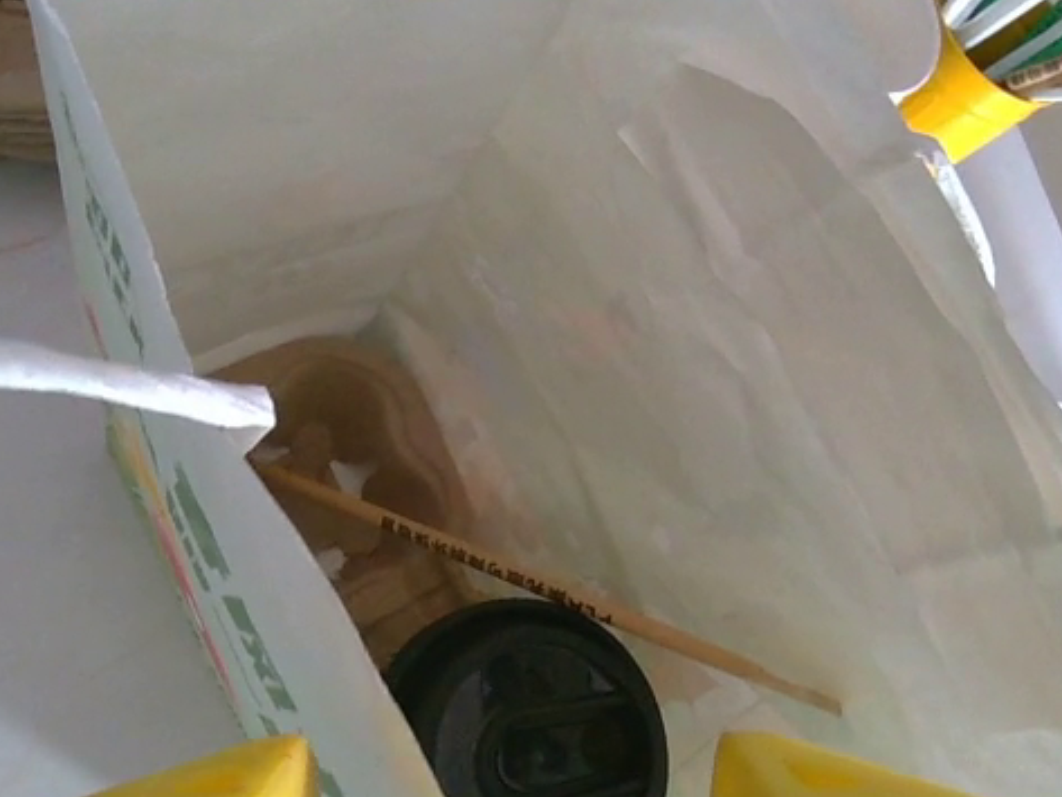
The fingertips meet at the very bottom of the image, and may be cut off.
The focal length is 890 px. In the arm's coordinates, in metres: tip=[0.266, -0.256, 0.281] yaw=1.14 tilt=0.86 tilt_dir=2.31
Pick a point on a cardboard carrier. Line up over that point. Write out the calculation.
Cardboard carrier: at (331, 443)
Where the gripper would land: (220, 754)
Gap right in the image: about 0.032 m
Gap up in the image: about 0.120 m
Image right, in the arm's axes = (cos(yaw), sin(yaw)) = (cos(1.14), sin(1.14)) = (0.418, 0.909)
Image up, in the arm's axes = (-sin(yaw), cos(yaw)) = (-0.909, 0.418)
Move = gap right * image right + gap up * image up = 0.032 * (0.418, 0.909) + 0.120 * (-0.909, 0.418) = (-0.096, 0.079) m
Target = tip + move = (0.266, -0.256) + (-0.096, 0.079) = (0.170, -0.177) m
Length of the move = sqrt((-0.096)^2 + 0.079^2) = 0.124 m
Lined up already (within 0.02 m)? 0.124 >= 0.02, so no
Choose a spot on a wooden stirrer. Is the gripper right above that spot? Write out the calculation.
Wooden stirrer: at (544, 591)
Where the gripper would land: (220, 754)
Gap right in the image: about 0.078 m
Gap up in the image: about 0.047 m
Image right, in the arm's axes = (cos(yaw), sin(yaw)) = (cos(1.14), sin(1.14)) = (0.418, 0.909)
Image up, in the arm's axes = (-sin(yaw), cos(yaw)) = (-0.909, 0.418)
Move = gap right * image right + gap up * image up = 0.078 * (0.418, 0.909) + 0.047 * (-0.909, 0.418) = (-0.010, 0.091) m
Target = tip + move = (0.266, -0.256) + (-0.010, 0.091) = (0.256, -0.165) m
Length of the move = sqrt((-0.010)^2 + 0.091^2) = 0.092 m
Lined up (within 0.02 m)? 0.092 >= 0.02, so no
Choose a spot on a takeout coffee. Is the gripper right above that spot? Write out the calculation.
Takeout coffee: at (526, 762)
Where the gripper would land: (220, 754)
Gap right in the image: about 0.066 m
Gap up in the image: about -0.002 m
Image right, in the arm's axes = (cos(yaw), sin(yaw)) = (cos(1.14), sin(1.14)) = (0.418, 0.909)
Image up, in the arm's axes = (-sin(yaw), cos(yaw)) = (-0.909, 0.418)
Move = gap right * image right + gap up * image up = 0.066 * (0.418, 0.909) + (-0.002) * (-0.909, 0.418) = (0.029, 0.059) m
Target = tip + move = (0.266, -0.256) + (0.029, 0.059) = (0.295, -0.197) m
Length of the move = sqrt(0.029^2 + 0.059^2) = 0.066 m
Lined up (within 0.02 m)? 0.066 >= 0.02, so no
